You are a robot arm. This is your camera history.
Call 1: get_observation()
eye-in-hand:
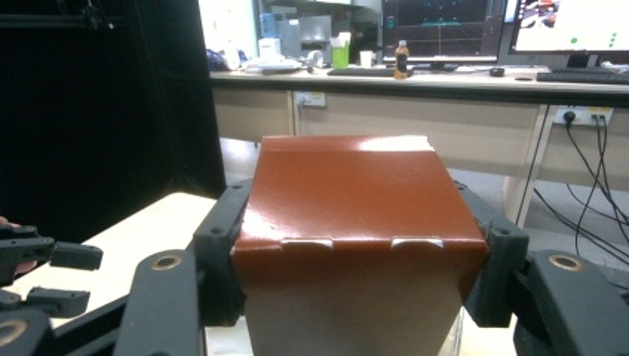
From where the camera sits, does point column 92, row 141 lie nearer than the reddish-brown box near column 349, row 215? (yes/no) no
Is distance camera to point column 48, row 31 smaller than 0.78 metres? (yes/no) no
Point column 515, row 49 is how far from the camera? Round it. about 1.5 metres
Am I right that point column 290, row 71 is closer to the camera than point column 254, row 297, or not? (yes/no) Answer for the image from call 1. no
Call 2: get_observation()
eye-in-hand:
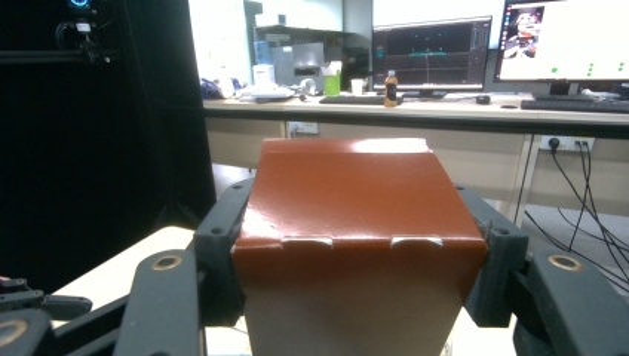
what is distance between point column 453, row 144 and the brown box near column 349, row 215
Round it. about 1.6 metres
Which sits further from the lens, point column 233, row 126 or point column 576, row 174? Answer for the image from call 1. point column 233, row 126
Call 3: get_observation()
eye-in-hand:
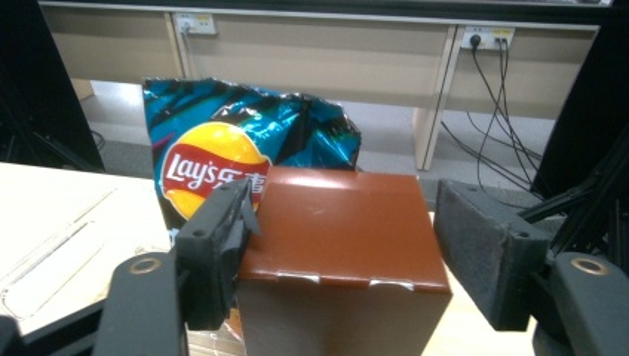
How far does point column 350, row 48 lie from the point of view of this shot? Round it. about 1.3 metres
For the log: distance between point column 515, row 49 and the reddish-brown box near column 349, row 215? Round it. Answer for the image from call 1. about 1.8 metres
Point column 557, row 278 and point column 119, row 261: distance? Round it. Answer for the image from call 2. about 0.7 metres
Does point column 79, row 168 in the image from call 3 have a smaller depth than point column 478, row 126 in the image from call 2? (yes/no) no
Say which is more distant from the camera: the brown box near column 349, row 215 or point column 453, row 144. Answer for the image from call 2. point column 453, row 144
